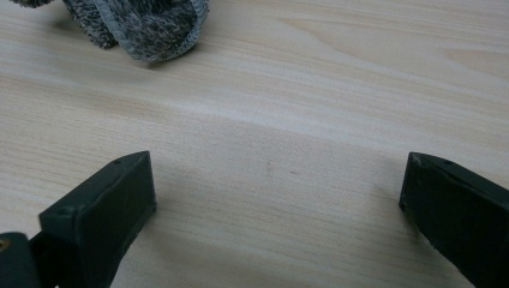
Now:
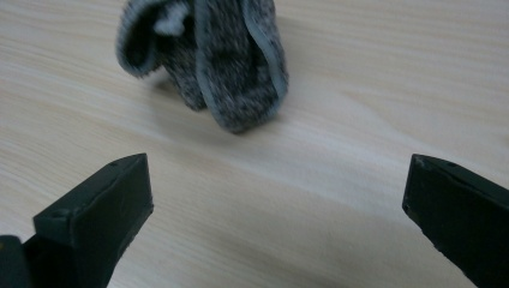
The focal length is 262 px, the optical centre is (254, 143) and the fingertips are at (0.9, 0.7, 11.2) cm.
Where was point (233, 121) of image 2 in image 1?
[144, 47]
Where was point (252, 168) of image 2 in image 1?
[177, 104]
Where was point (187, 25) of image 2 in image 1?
out of view
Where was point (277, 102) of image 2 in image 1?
[198, 24]
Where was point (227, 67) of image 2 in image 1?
out of view
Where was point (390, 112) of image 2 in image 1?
[330, 34]
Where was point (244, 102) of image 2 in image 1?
[154, 20]
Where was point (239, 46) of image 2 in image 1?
out of view
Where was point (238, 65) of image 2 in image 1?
out of view
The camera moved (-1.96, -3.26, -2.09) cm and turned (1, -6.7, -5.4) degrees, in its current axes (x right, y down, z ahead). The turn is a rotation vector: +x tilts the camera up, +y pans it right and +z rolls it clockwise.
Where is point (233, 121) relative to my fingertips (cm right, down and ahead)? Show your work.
In image 1: (144, 47)
Lens distortion: small
Corrected for the turn = (144, 47) rotated by (-1, 6.7, 5.4) degrees = (188, 48)
Shift in y = 48 - 121 = -73 px
Pixels from centre = 48 - 143 = -95 px
Depth = (focal length * move down - pixels from centre * move ahead) / shift = (262 * (-3.26) - (-95) * (-2.09)) / (-73) = (-854.12 - 198.55) / (-73) = -1052.67 / (-73) = 14.4 cm
Right of the camera = (x - centre x) * depth / focal length = (233 - 254) * 14.4 / 262 = -1.2 cm
Down from the camera = (y - centre y) * depth / focal length = (121 - 143) * 14.4 / 262 = -1.2 cm
Offset = (right, down, depth) - fingertips = (-1.2, -1.2, 14.4) - (0.9, 0.7, 11.2) = (-2.1, -1.9, 3.2) cm
If I closed now, would that point be between the fingertips? no
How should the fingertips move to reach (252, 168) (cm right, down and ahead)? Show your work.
In image 1: (177, 104)
Lens distortion: small
Corrected for the turn = (177, 104) rotated by (-1, 6.7, 5.4) degrees = (213, 104)
Shift in y = 104 - 168 = -64 px
Pixels from centre = 104 - 143 = -39 px
Depth = (focal length * move down - pixels from centre * move ahead) / shift = (262 * (-3.26) - (-39) * (-2.09)) / (-64) = (-854.12 - 81.51) / (-64) = -935.63 / (-64) = 14.6 cm
Right of the camera = (x - centre x) * depth / focal length = (252 - 254) * 14.6 / 262 = -0.1 cm
Down from the camera = (y - centre y) * depth / focal length = (168 - 143) * 14.6 / 262 = 1.4 cm
Offset = (right, down, depth) - fingertips = (-0.1, 1.4, 14.6) - (0.9, 0.7, 11.2) = (-1.0, 0.7, 3.4) cm
If I closed now, would that point be between the fingertips? no
